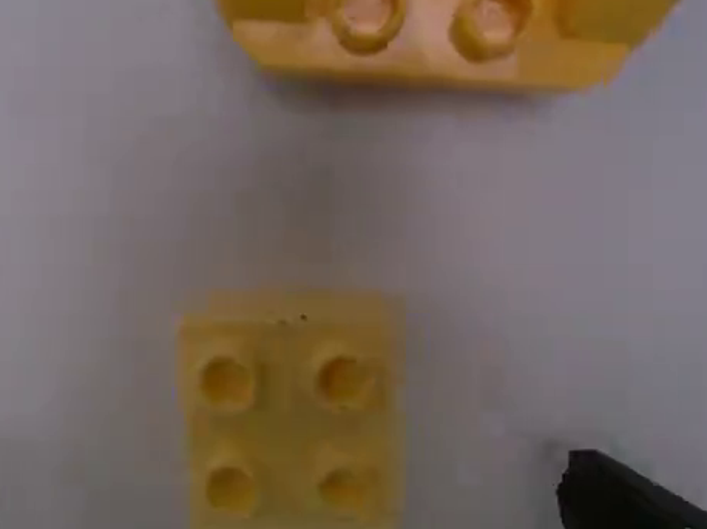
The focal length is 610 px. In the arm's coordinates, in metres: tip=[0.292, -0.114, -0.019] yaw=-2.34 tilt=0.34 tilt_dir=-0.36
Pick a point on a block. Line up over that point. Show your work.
Block: at (289, 426)
Where the gripper would land: (274, 488)
Offset right in the picture ≈ 0.003 m
Offset up in the picture ≈ 0.011 m
Picture right, in the arm's axes = (cos(yaw), sin(yaw)) = (cos(-2.34), sin(-2.34)) = (-0.696, -0.718)
Picture up, in the arm's axes = (-sin(yaw), cos(yaw)) = (0.718, -0.696)
Move = offset right * picture right + offset up * picture up = 0.003 * (-0.696, -0.718) + 0.011 * (0.718, -0.696) = (0.006, -0.010) m
New position = tip + move = (0.292, -0.114) + (0.006, -0.010) = (0.298, -0.124) m
Distance to move = sqrt(0.006^2 + (-0.010)^2) = 0.012 m
Already lined up (within 0.02 m)? 0.012 < 0.02, so yes
